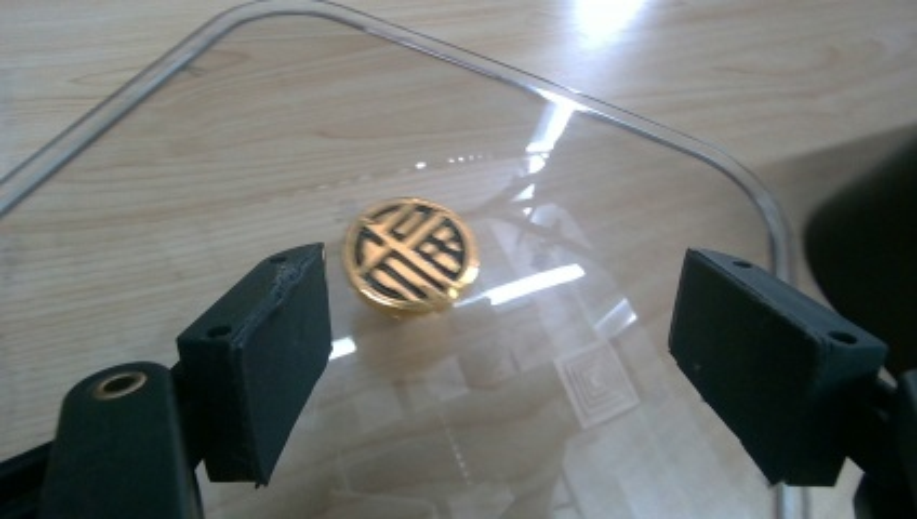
grip width for the round gold knob at (412, 254) (meters):
0.032
the round gold knob at (412, 254) distance to camera (meters):
0.116
